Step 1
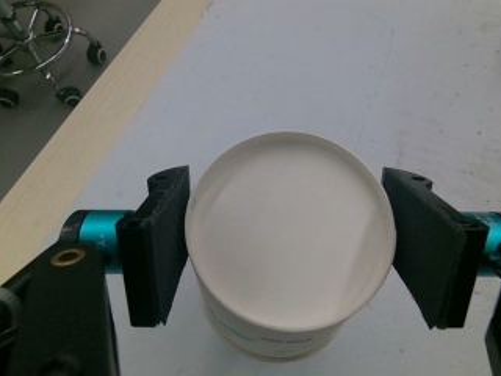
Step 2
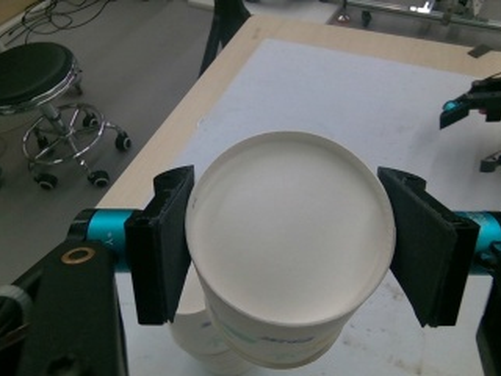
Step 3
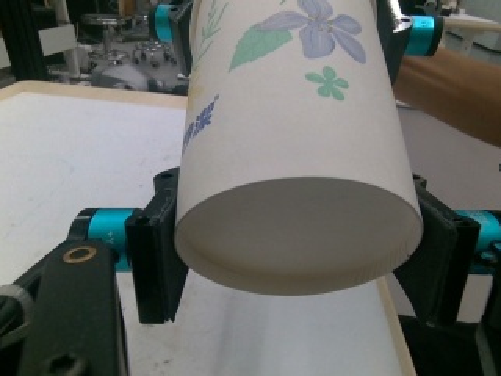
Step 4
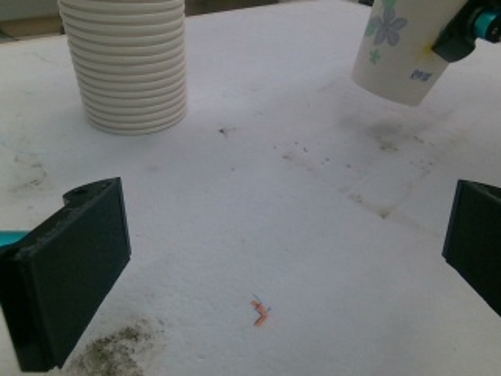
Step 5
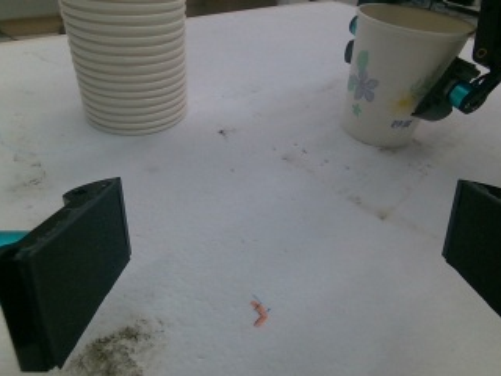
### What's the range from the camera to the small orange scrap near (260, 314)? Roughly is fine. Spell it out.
fourteen centimetres

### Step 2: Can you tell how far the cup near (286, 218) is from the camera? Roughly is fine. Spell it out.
eight centimetres

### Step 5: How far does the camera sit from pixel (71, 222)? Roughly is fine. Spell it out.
seven centimetres

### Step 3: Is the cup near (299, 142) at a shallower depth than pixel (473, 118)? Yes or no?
yes

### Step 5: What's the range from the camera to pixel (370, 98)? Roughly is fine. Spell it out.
twenty-three centimetres

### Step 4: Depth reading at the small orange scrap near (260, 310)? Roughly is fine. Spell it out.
fourteen centimetres

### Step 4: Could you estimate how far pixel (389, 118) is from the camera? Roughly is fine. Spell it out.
twenty-eight centimetres

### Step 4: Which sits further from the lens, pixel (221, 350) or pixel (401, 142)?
pixel (401, 142)

